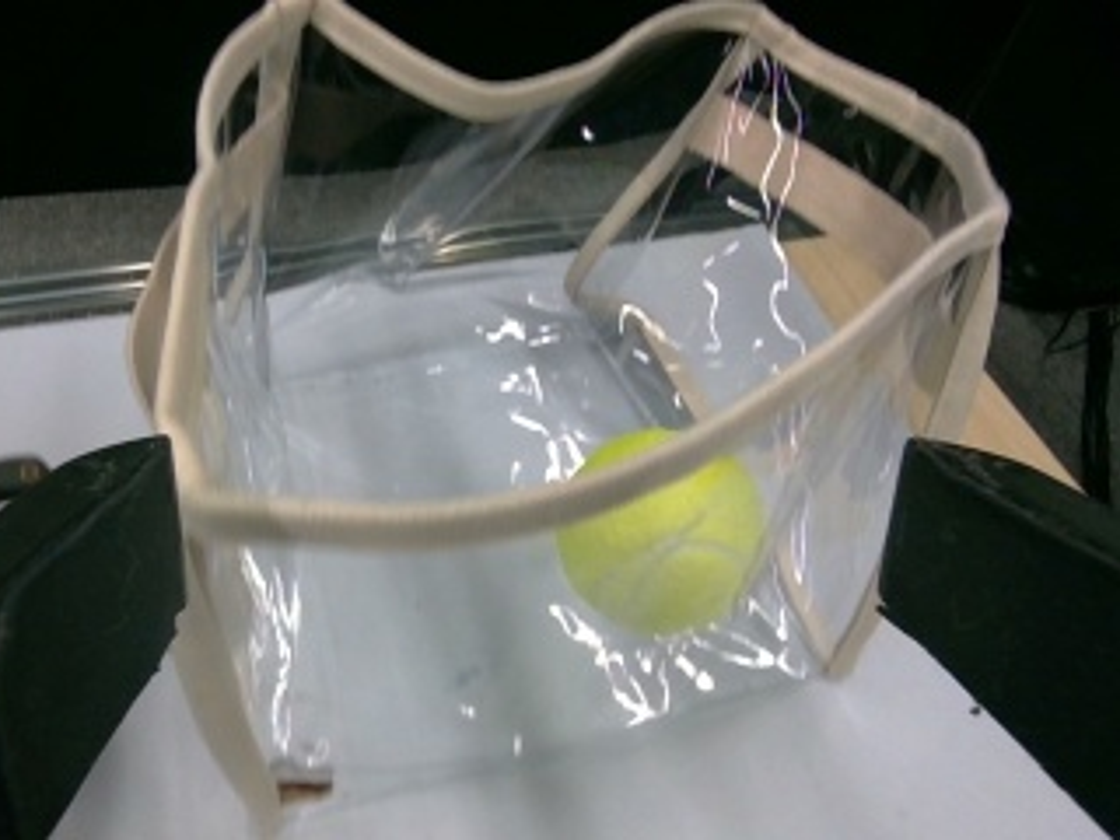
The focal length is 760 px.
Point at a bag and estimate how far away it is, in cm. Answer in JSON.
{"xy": [565, 316], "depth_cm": 42.5}
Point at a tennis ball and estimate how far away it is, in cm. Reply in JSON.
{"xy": [656, 554], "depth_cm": 34.8}
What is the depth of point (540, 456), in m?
0.378
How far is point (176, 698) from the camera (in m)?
0.300
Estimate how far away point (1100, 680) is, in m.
0.066
